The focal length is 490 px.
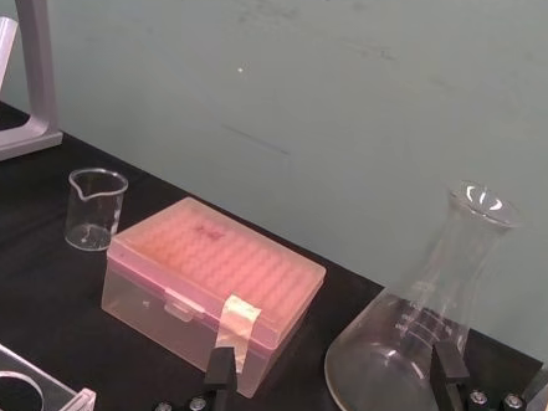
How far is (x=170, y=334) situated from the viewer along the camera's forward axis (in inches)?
11.80

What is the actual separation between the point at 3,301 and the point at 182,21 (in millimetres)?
514

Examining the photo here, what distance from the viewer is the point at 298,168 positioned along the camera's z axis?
71.5 cm

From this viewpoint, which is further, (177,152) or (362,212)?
(177,152)

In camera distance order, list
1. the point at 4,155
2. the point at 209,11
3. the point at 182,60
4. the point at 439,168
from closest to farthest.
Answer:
1. the point at 4,155
2. the point at 439,168
3. the point at 209,11
4. the point at 182,60

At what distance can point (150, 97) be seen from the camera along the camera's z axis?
77.1cm

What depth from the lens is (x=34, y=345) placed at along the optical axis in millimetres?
286

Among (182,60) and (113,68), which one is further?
(113,68)

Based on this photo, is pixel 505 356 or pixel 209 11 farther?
pixel 209 11

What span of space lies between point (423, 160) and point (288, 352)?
0.39 m

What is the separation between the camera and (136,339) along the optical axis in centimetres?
30.8

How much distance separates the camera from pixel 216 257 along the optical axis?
1.029 ft

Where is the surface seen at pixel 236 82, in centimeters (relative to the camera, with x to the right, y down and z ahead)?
(-5.3, -17.8, 70.6)

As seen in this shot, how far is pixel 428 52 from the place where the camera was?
0.59 m

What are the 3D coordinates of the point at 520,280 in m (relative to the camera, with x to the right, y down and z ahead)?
(0.333, 0.101, 0.643)

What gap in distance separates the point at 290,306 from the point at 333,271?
145 mm

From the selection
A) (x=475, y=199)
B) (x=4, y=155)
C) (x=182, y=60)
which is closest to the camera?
(x=475, y=199)

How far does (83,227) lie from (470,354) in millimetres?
315

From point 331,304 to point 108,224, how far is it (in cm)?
18.0

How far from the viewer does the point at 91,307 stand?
0.32m

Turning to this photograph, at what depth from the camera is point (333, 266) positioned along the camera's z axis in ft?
1.44

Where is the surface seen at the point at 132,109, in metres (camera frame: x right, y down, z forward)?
(-0.226, -0.154, 0.793)

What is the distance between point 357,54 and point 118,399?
502 millimetres
